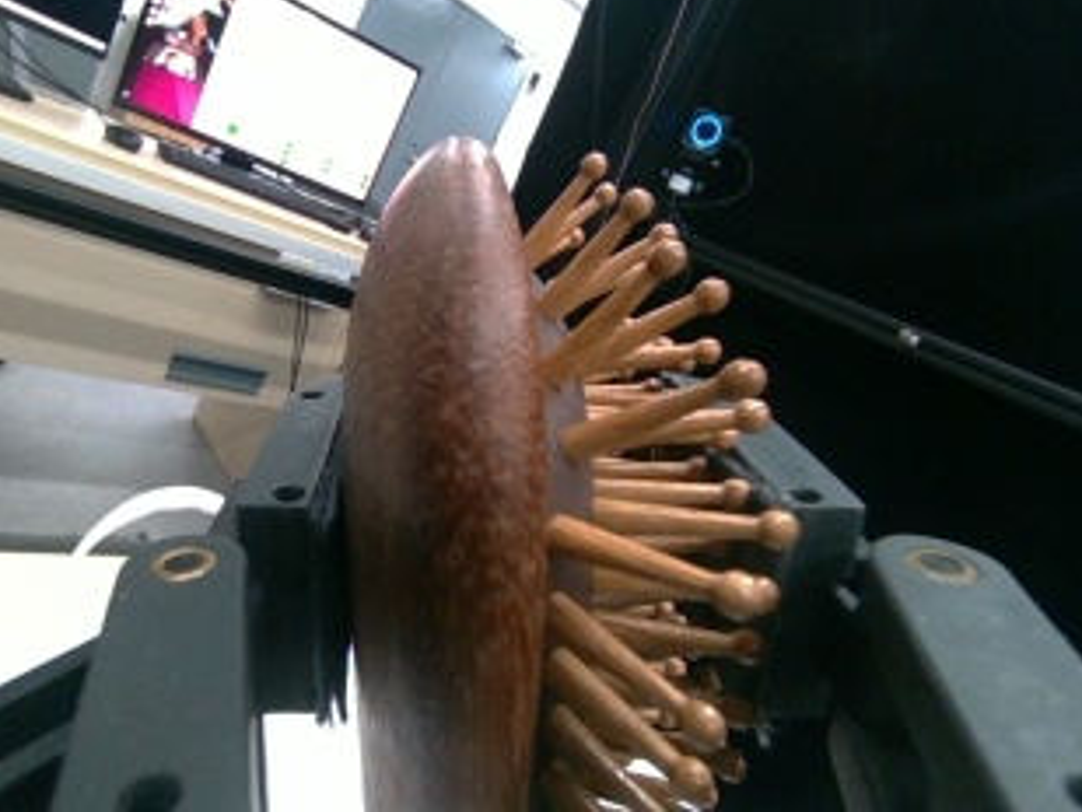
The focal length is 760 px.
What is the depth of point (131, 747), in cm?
5.3
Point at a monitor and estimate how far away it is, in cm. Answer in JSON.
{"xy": [253, 75], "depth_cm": 167.0}
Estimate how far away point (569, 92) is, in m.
1.367
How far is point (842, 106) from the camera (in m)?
1.299
